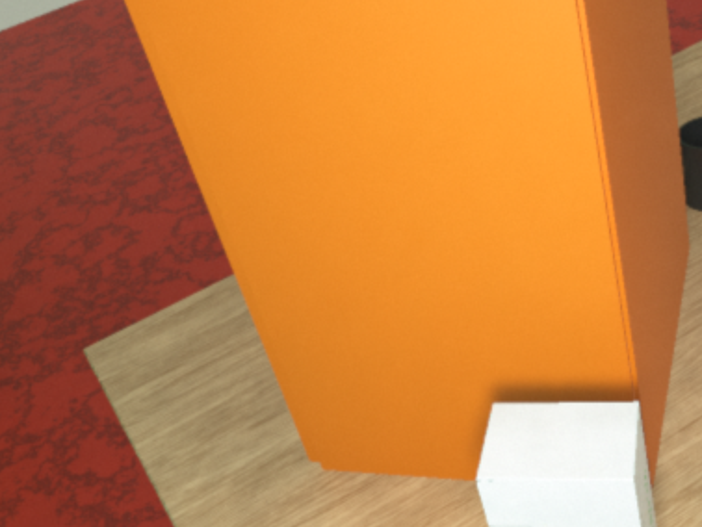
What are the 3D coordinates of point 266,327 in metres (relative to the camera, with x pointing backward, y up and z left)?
(-0.862, -0.052, 0.069)

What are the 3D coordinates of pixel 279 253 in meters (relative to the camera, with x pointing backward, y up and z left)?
(-0.797, 0.008, 0.054)

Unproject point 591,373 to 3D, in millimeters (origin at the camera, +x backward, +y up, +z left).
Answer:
(-765, -82, -178)

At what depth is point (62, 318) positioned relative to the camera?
275.9cm

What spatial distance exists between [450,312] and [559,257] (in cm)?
10.4

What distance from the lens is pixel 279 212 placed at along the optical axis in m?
0.772

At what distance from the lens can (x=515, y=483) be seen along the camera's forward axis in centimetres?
64.5

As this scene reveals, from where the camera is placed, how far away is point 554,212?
688mm

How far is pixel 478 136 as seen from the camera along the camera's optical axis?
0.672m

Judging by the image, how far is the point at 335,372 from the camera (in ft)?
2.815

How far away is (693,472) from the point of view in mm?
827

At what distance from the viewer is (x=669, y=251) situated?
92.2cm

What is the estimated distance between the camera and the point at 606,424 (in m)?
0.659
